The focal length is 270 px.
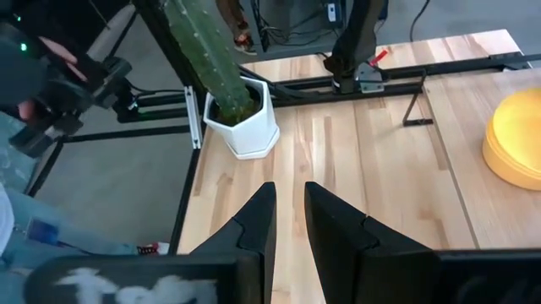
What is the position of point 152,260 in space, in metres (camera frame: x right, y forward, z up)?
(-0.015, 0.035, -0.014)

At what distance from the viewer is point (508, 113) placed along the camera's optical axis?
0.339m

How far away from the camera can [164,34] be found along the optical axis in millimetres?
527

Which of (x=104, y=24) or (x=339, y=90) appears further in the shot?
(x=104, y=24)

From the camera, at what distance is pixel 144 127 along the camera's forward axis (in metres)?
1.972

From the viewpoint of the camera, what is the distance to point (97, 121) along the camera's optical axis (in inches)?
84.27

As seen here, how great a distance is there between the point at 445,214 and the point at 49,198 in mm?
2218

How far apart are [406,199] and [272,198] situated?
495 millimetres

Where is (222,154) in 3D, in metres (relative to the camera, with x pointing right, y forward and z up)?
(-0.112, 0.654, -0.005)

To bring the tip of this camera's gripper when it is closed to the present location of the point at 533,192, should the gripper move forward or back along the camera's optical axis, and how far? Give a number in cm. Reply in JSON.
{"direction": "forward", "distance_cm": 22.6}

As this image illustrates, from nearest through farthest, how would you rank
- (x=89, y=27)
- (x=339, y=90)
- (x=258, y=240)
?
(x=258, y=240)
(x=339, y=90)
(x=89, y=27)

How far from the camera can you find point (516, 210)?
328 mm

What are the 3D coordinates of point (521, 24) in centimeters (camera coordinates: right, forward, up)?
(144.4, 156.3, 73.5)

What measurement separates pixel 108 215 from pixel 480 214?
1795 mm

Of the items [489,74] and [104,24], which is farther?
[104,24]

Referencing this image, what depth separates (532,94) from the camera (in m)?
0.344

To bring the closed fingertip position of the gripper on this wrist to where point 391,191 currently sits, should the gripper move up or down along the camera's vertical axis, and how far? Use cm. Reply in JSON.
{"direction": "down", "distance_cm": 5.5}

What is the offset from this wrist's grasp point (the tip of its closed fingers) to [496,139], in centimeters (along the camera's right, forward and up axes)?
(26.0, 21.5, 3.4)

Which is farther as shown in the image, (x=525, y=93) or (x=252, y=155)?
(x=252, y=155)

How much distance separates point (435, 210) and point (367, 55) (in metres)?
0.324

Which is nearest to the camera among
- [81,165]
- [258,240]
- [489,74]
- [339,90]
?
[258,240]

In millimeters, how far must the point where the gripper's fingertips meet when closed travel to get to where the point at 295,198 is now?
455

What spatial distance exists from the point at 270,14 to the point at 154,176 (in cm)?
146.4

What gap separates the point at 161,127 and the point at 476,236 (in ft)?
6.329

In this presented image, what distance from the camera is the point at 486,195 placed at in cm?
34.4

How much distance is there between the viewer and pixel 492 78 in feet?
1.423

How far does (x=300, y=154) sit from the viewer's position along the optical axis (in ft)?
1.998
